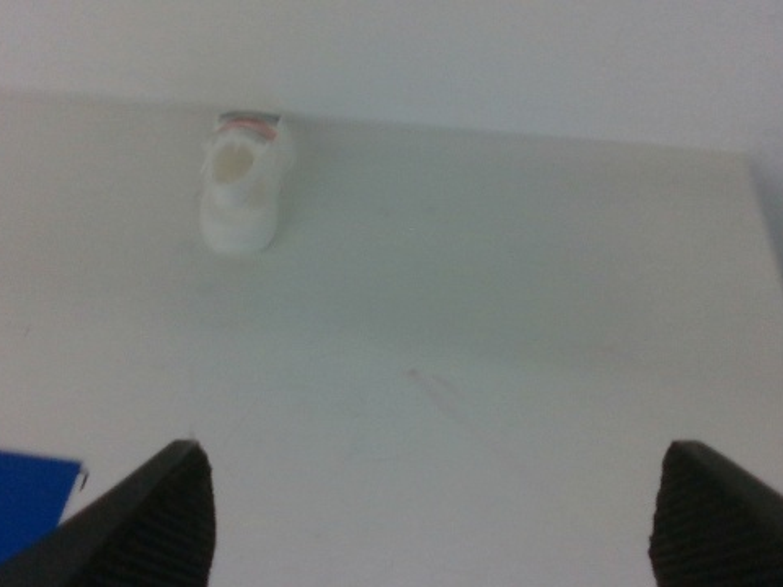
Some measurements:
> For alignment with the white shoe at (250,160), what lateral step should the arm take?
Left by 10.4 centimetres.
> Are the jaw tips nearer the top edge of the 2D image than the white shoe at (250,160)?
No.
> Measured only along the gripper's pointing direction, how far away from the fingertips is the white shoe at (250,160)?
38.4 centimetres.
